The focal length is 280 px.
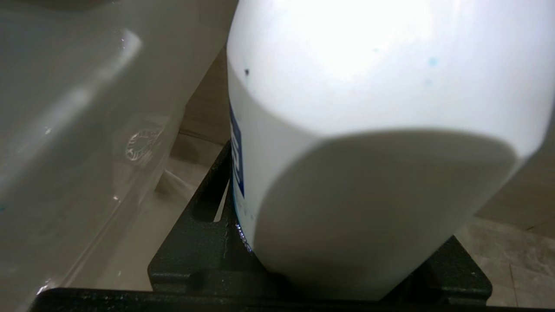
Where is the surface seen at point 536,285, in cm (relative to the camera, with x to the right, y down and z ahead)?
(38.8, 19.8, 41.5)

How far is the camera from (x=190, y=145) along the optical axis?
0.62m

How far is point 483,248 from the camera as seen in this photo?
0.44 m

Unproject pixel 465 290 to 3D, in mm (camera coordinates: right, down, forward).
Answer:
(47, 34, 69)

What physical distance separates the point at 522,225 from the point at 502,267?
0.279 ft

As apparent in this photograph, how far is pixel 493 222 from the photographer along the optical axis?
0.47m

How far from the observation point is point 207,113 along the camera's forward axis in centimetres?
54.7

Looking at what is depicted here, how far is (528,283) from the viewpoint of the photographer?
1.362 ft

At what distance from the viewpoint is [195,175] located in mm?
578

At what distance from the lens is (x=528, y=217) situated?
17.16 inches

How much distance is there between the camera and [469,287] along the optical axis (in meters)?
0.07

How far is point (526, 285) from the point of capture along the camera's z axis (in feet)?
1.35

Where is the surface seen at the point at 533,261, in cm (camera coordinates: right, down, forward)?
(40.4, 16.9, 43.6)
